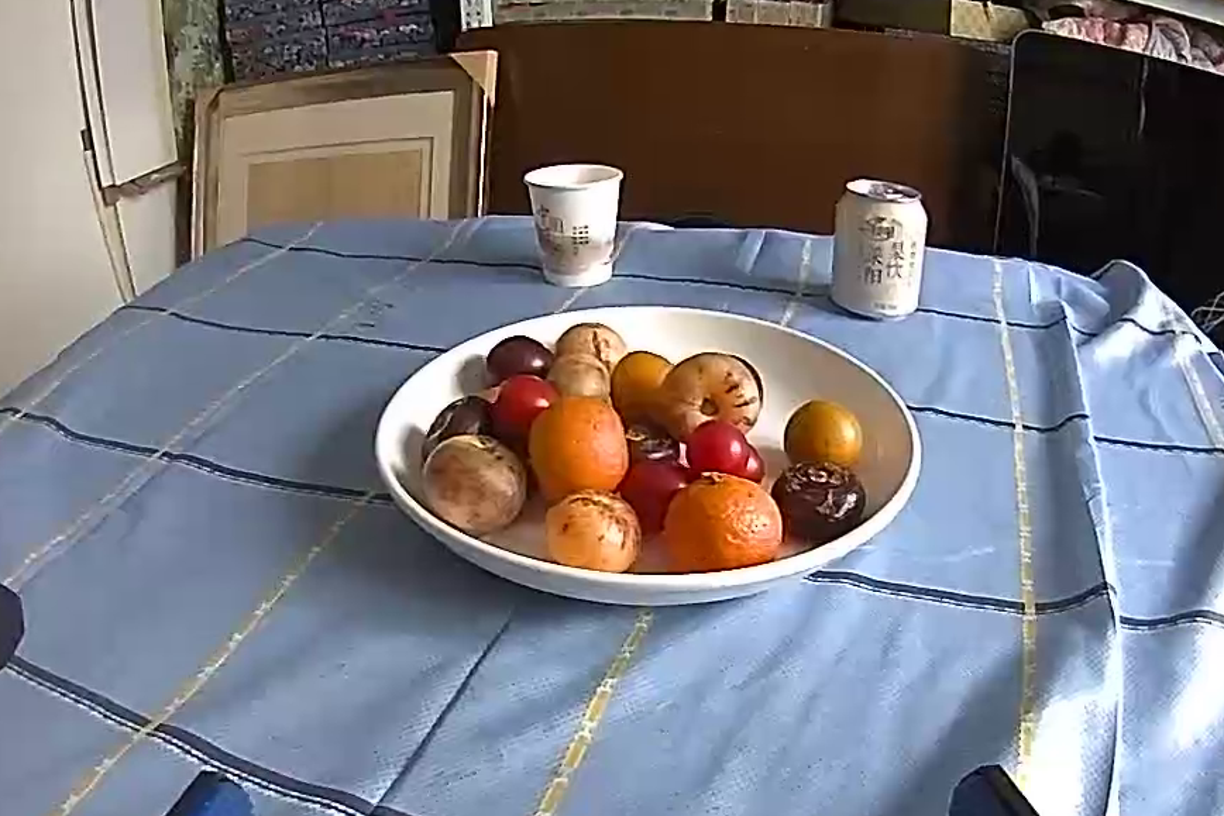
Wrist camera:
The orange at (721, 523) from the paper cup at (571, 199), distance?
14.6 inches.
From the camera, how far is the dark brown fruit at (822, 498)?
14.2 inches.
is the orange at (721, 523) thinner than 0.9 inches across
No.
